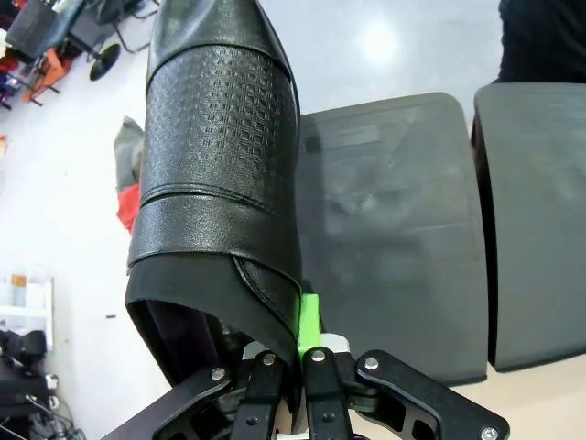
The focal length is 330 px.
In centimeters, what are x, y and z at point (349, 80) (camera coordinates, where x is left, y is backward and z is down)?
(-24.9, -141.5, -66.2)

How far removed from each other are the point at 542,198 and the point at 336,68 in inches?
55.97

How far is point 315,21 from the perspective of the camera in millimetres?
1554

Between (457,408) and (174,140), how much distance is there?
0.127 m

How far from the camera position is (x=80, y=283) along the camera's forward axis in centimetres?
171.5

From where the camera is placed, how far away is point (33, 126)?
237.0cm

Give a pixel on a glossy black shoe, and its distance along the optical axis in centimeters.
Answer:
(221,155), 11.4 centimeters

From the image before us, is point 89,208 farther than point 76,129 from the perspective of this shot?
No

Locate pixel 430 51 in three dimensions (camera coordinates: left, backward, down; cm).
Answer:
(-63.6, -132.4, -81.0)

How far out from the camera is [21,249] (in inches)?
80.39

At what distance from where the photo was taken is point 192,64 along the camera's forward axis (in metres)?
0.120

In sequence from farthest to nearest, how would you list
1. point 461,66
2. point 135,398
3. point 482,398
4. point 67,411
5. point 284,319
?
1. point 67,411
2. point 135,398
3. point 461,66
4. point 482,398
5. point 284,319

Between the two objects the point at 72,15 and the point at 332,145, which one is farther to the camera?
the point at 72,15

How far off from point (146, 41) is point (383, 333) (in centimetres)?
249.4

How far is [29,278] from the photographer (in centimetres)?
194.2

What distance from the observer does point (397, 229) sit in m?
0.261

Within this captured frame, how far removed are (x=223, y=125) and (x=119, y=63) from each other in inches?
101.61

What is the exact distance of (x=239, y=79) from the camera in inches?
4.75

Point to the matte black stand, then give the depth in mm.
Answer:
(394, 238), 262 mm
